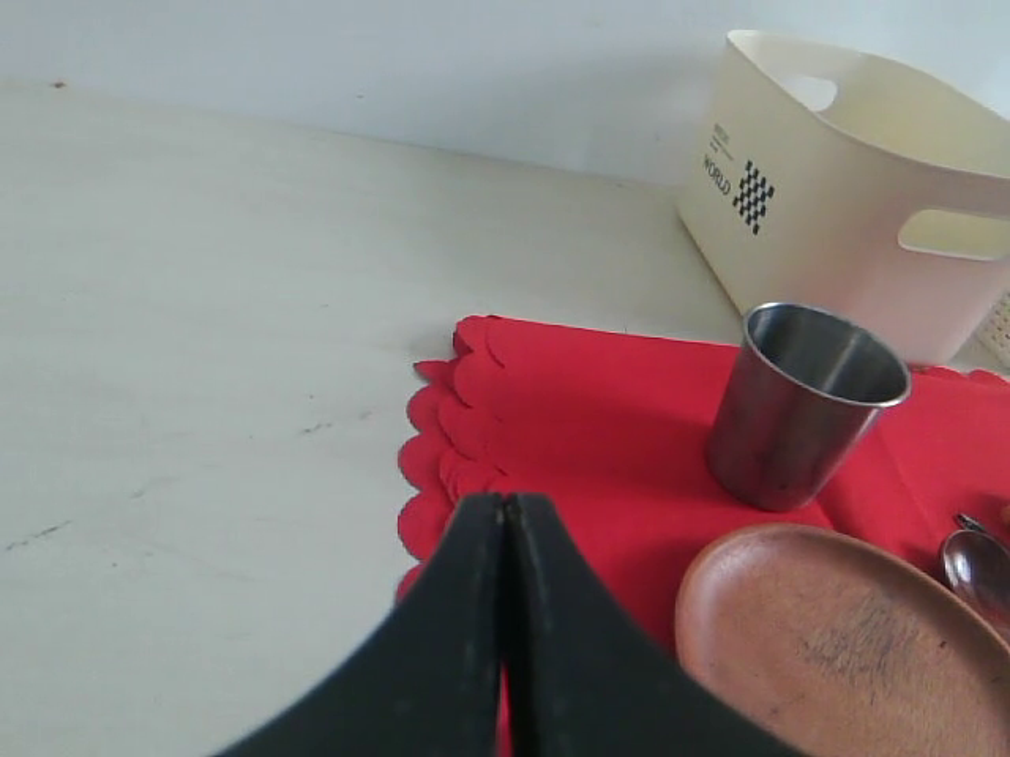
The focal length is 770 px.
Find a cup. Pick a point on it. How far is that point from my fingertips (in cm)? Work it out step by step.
Where the fingertips would meet: pixel (513, 550), depth ≈ 12.0 cm
Cup: pixel (805, 402), depth ≈ 32.9 cm
Ahead = object depth − fingertip depth = 32.9 − 12.0 = 20.9 cm
Right of the fingertips ≈ 12.6 cm
Down from the fingertips ≈ -0.7 cm
Distance = √(ahead² + right² + down²) = √(20.9² + 12.6² + (-0.7)²) = 24.4 cm
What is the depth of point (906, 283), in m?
0.443
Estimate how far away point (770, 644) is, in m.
0.300
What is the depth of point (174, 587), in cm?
27.9
